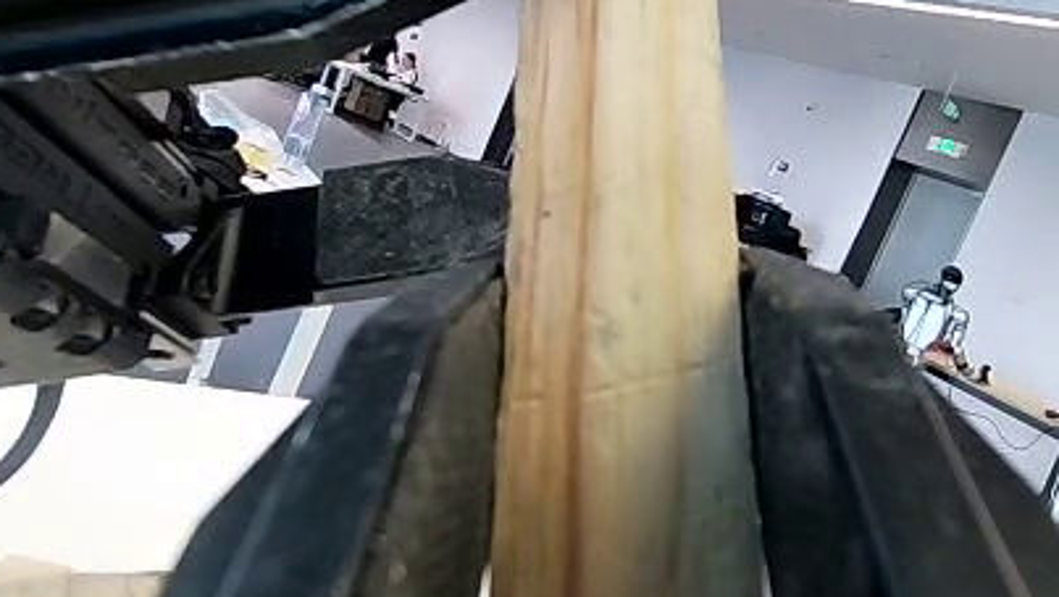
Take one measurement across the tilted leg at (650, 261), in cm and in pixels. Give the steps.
Real size ≈ 2.6 cm
Endpoints: (505, 261), (739, 261)
Apparent size = 739 − 505 = 234 px
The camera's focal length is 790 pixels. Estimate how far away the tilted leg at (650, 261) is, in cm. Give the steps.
Depth = focal length × real size / apparent size = 790 × 2.6 / 234 = 8.8 cm
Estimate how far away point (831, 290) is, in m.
0.079
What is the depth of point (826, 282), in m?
0.083
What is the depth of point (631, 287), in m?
0.085
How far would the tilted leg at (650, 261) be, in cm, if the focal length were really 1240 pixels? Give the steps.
Depth = focal length × real size / apparent size = 1240 × 2.6 / 234 = 13.8 cm
